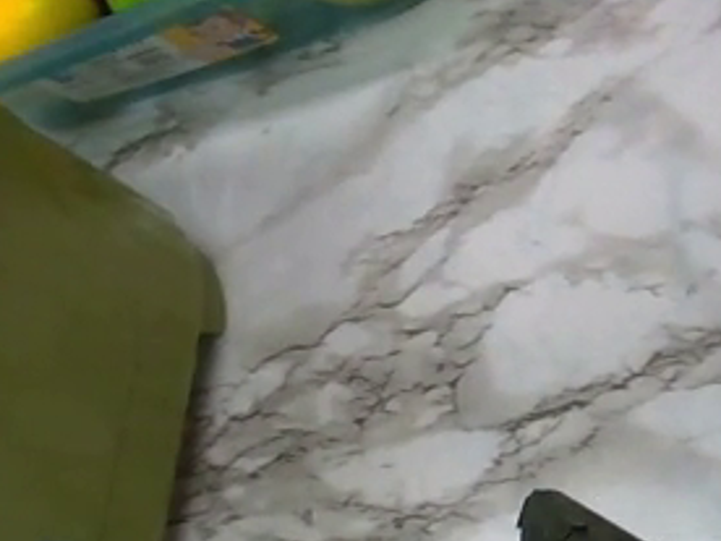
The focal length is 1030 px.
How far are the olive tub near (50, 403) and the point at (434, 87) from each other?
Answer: approximately 199mm
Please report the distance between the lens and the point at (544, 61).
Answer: approximately 405mm
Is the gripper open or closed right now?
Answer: I can't tell, since only a small dark tip shows at the bottom edge.
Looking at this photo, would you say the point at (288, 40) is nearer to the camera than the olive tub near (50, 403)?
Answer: nope
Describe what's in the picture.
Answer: A white and grey marble-patterned surface with an olive green container on the left, part of a teal bin with a label and some bright yellow and green items at the top left, and a dark tip at the bottom edge.
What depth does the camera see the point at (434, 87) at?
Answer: approximately 430mm
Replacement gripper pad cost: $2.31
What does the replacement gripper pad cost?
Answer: The replacement gripper pad costs $2.31.
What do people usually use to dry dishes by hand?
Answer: A dish towel
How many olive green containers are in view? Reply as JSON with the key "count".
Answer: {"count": 1}
